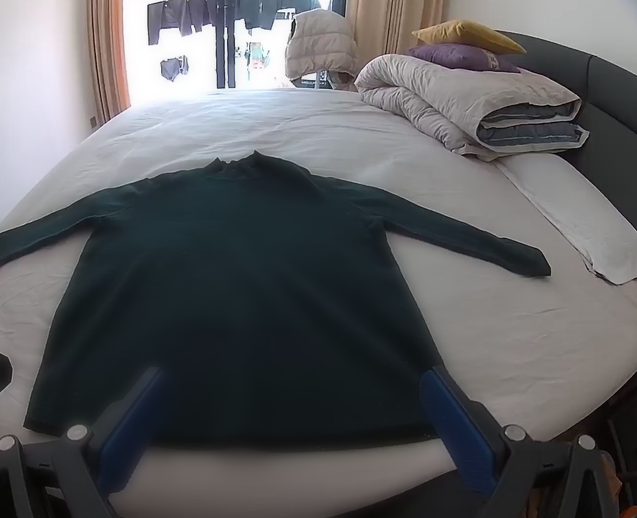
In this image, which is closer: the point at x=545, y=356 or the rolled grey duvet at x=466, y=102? The point at x=545, y=356
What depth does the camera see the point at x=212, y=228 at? Around 0.431 meters
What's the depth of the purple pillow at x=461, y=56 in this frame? Around 0.847 meters
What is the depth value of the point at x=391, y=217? Around 0.508 meters
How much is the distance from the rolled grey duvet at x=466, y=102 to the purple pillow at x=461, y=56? Around 0.283 meters
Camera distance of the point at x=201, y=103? Around 1.033 meters
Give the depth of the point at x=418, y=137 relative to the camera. Around 0.904 meters
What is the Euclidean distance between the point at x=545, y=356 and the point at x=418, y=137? Around 0.790 meters
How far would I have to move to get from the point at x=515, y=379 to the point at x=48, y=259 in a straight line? Around 0.679 meters
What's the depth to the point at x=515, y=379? Around 0.290 meters
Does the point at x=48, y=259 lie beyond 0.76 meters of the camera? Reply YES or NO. NO
